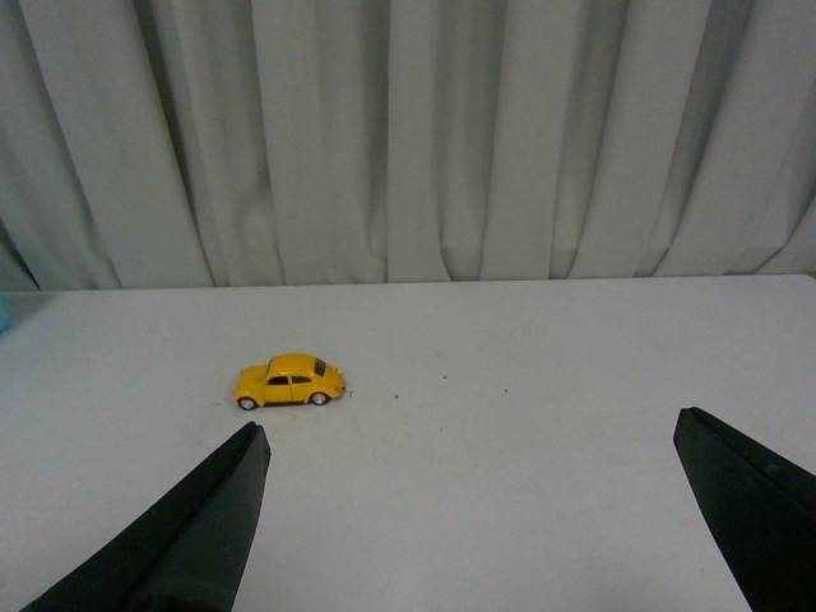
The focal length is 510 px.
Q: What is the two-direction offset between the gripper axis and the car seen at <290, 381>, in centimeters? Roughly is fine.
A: left: 12 cm and down: 21 cm
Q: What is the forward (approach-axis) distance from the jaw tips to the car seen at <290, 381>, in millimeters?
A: 289 mm
